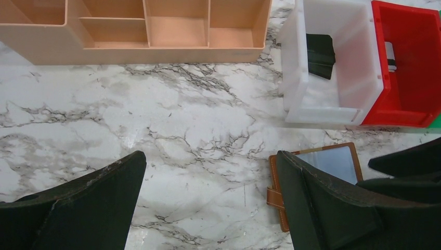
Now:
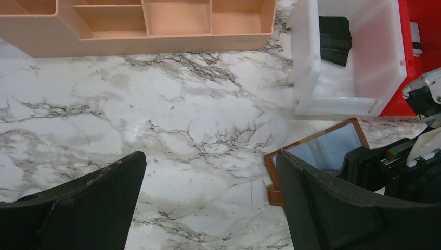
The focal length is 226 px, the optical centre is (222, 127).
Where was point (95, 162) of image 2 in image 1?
[93, 166]
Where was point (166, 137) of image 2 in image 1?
[164, 143]
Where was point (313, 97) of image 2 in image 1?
[301, 107]
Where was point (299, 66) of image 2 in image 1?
[288, 78]
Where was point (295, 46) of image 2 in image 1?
[285, 59]
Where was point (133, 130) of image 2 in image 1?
[131, 136]
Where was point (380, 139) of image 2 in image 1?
[363, 146]
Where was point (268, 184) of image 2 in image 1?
[262, 187]
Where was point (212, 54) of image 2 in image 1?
[208, 66]
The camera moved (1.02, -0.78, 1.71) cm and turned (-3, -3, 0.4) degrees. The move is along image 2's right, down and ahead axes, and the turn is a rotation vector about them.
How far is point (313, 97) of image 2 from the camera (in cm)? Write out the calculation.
In image 1: (301, 107)
Lens distortion: small
Corrected for the turn = (301, 107) rotated by (3, 3, -0.4) degrees = (315, 94)
Disparity in y = 94 - 97 = -3 px, too small to triangulate
Depth by eye ~ 28.7 cm
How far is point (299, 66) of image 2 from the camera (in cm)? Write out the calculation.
In image 1: (288, 78)
Lens distortion: small
Corrected for the turn = (288, 78) rotated by (3, 3, -0.4) degrees = (302, 64)
Disparity in x = 302 - 299 = 3 px, too small to triangulate
Depth by eye ~ 30.7 cm
